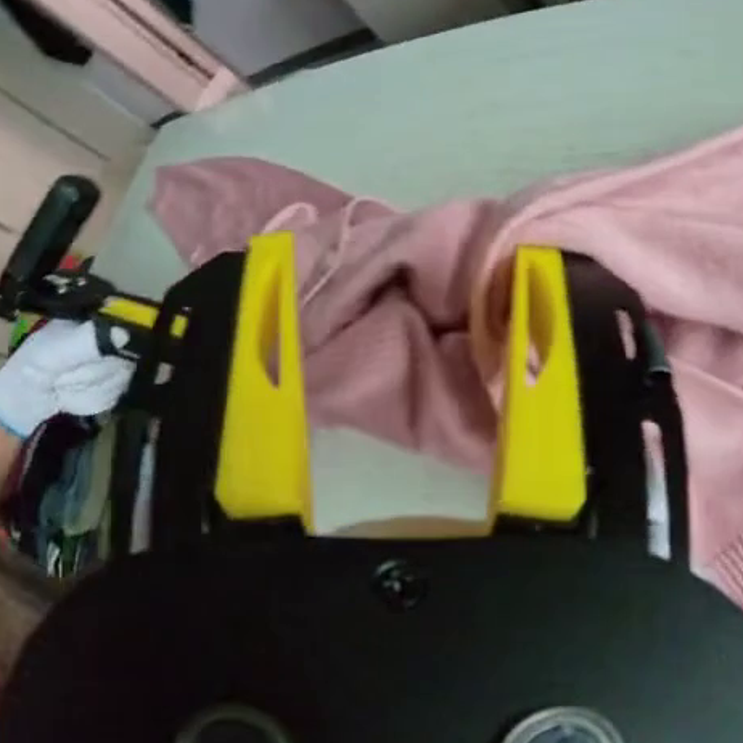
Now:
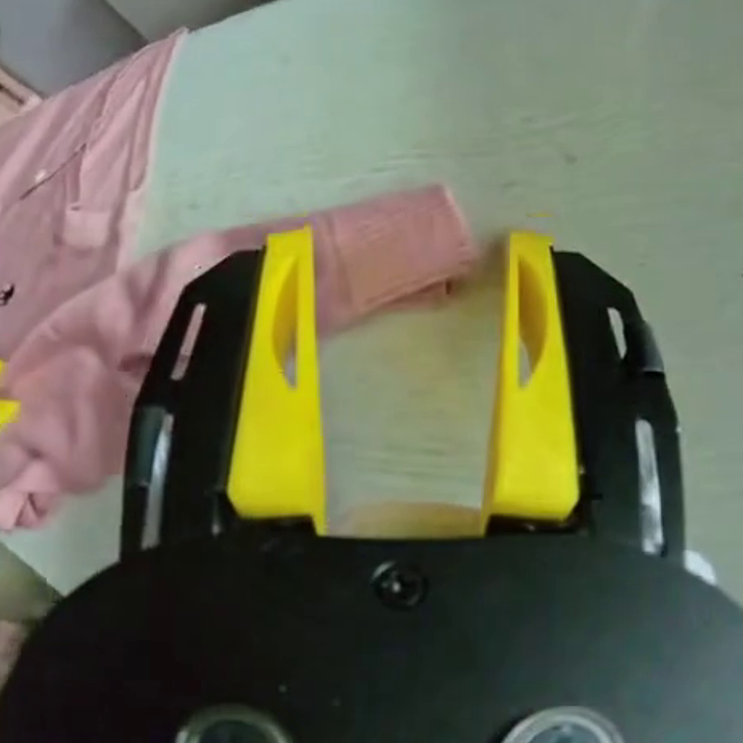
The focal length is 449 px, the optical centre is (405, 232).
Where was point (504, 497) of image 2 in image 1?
on the gripper
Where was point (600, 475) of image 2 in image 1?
on the gripper
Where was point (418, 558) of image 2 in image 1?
on the gripper
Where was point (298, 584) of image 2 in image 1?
on the gripper
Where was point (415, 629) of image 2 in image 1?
on the gripper
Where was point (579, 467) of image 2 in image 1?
on the gripper
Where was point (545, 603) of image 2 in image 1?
on the gripper
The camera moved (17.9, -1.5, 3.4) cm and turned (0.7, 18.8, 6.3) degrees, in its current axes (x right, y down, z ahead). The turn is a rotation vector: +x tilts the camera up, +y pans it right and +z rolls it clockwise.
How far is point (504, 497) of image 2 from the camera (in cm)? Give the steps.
In image 1: it moves with the camera, so can't triangulate
Estimated depth ≈ 5.9 cm
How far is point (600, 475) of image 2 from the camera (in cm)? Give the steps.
In image 1: it moves with the camera, so can't triangulate
Estimated depth ≈ 6.0 cm
